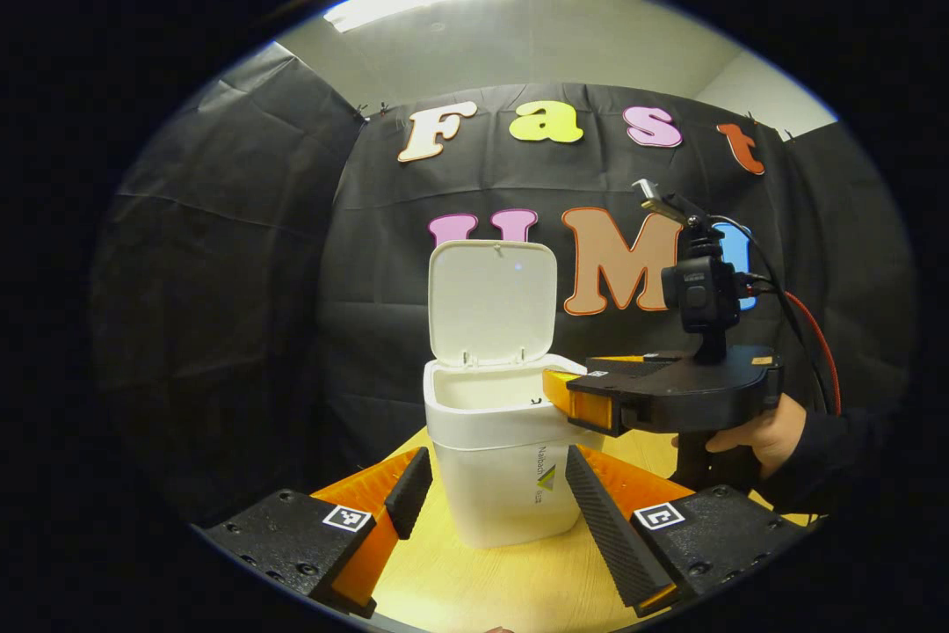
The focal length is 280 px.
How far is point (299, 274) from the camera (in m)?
0.705
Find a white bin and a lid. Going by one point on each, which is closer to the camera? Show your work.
White bin: at (503, 436), depth ≈ 22.6 cm
Lid: at (490, 284), depth ≈ 39.2 cm
Depths: 22.6 < 39.2
Closer to the camera: white bin
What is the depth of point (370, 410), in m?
0.863
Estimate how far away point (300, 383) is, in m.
0.719
